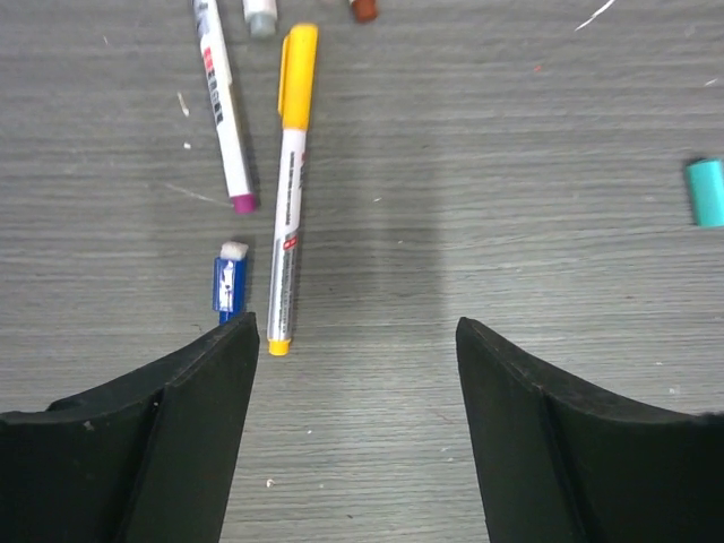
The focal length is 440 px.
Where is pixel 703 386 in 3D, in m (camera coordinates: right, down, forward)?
(0.173, 0.057, 0.222)

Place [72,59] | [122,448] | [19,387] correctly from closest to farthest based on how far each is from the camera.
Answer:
[122,448]
[72,59]
[19,387]

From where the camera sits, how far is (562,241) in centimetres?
20.7

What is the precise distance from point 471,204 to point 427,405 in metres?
0.10

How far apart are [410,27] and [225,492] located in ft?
0.62

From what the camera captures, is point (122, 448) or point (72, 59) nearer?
point (122, 448)

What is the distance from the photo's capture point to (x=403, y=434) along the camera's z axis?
22.0 centimetres

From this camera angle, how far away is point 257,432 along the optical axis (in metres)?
0.22

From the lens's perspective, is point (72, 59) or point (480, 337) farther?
point (72, 59)

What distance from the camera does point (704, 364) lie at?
0.723 ft

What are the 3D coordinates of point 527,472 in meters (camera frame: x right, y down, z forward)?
(0.032, 0.039, 0.086)

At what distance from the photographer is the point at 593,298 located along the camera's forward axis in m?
0.21

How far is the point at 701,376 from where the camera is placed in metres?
0.22

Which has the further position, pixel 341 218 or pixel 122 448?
pixel 341 218

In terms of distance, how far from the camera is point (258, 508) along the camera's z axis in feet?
0.73

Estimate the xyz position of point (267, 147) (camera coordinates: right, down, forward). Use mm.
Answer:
(-42, -55, 196)

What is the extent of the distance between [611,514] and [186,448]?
0.07 meters

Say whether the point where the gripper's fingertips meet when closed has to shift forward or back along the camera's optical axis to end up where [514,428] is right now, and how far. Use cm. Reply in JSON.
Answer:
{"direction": "back", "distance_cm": 5.6}

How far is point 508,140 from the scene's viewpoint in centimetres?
19.9

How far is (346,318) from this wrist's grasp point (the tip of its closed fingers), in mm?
60

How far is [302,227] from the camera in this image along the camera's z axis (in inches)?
7.96

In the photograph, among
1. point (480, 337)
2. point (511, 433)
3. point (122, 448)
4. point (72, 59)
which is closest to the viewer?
point (122, 448)

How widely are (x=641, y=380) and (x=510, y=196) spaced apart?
116mm

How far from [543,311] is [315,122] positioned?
0.14 meters

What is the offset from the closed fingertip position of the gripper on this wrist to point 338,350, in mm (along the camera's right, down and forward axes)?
(-9, 20, 62)

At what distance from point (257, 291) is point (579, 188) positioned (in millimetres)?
157

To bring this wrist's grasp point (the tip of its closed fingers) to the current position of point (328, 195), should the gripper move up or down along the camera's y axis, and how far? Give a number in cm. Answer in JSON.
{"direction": "up", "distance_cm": 5.2}
